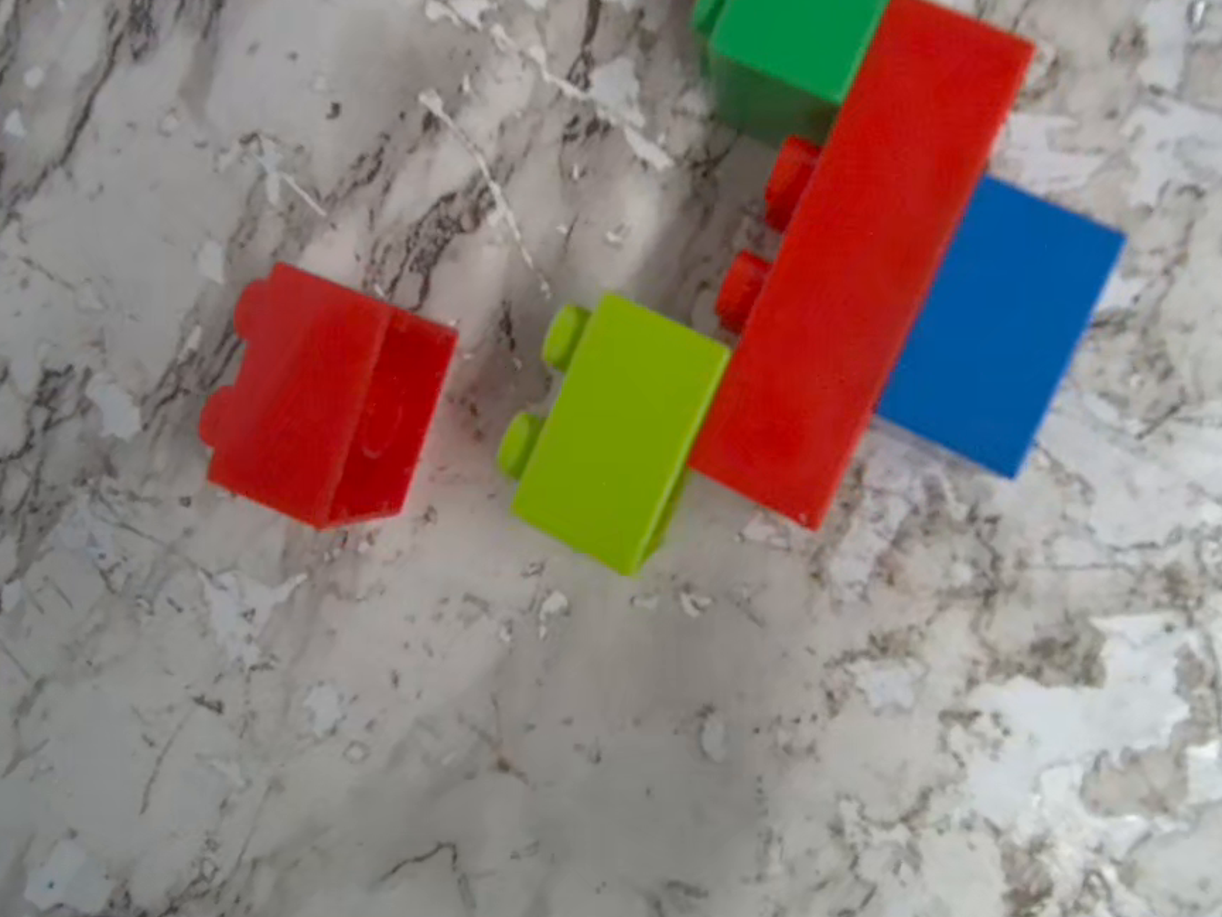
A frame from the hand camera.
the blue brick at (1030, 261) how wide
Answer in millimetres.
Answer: ~19 millimetres
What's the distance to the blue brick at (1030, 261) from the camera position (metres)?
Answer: ~0.119 metres
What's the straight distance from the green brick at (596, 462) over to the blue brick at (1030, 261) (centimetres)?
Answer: ~6.0 centimetres
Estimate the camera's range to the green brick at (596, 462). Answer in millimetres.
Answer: ~127 millimetres
